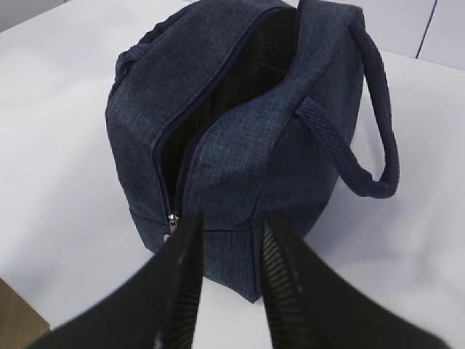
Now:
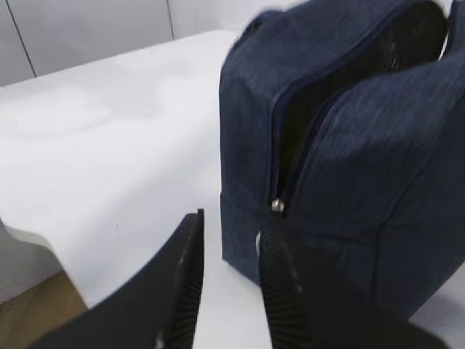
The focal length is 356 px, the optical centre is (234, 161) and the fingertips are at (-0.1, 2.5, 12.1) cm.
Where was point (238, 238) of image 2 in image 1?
[152, 238]
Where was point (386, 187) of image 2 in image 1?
[243, 199]
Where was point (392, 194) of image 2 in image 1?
[248, 202]
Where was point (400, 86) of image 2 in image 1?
[242, 126]
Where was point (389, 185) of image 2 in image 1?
[245, 198]
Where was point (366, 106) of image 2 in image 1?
[220, 145]
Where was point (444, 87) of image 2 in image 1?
[268, 129]
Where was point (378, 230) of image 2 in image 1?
[247, 221]
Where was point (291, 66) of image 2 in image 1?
[162, 110]
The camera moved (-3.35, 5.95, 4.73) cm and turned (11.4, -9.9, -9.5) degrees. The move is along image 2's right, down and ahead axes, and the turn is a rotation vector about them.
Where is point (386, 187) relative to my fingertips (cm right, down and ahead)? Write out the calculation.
In image 1: (243, 199)
Lens distortion: small
With the camera's turn undone = (243, 199) rotated by (-11.4, 9.9, 9.5) degrees = (294, 281)
Parallax in y = 281 - 187 = 94 px
Pixels from centre = 281 - 161 = 120 px
Depth = (focal length · move down - pixels from centre · move ahead) / parallax = (356 · 5.95 - 120 · 4.73) / 94 = (2118.2 - 567.6) / 94 = 1550.6 / 94 = 16.5 cm
Right of the camera = (x - centre x) · depth / focal length = (386 - 234) · 16.5 / 356 = 7.0 cm
Down from the camera = (y - centre y) · depth / focal length = (187 - 161) · 16.5 / 356 = 1.2 cm
From the fingertips = (right, down, depth) - fingertips = (7.0, 1.2, 16.5) - (-0.1, 2.5, 12.1) = (7.1, -1.3, 4.4) cm
Between the fingers? no
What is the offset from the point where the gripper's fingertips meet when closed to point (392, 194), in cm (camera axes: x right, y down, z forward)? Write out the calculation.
In image 1: (248, 202)
Lens distortion: small
With the camera's turn undone = (248, 202) rotated by (-11.4, 9.9, 9.5) degrees = (299, 285)
Parallax in x = 299 - 392 = -93 px
Pixels from centre = 299 - 234 = 65 px
Depth = (focal length · move right - pixels from centre · move ahead) / parallax = (356 · (-3.35) - 65 · 4.73) / (-93) = (-1192.6 - 307.45) / (-93) = -1500.05 / (-93) = 16.1 cm
Right of the camera = (x - centre x) · depth / focal length = (392 - 234) · 16.1 / 356 = 7.1 cm
Down from the camera = (y - centre y) · depth / focal length = (194 - 161) · 16.1 / 356 = 1.5 cm
From the fingertips = (right, down, depth) - fingertips = (7.1, 1.5, 16.1) - (-0.1, 2.5, 12.1) = (7.2, -1.0, 4.0) cm
Between the fingers? no
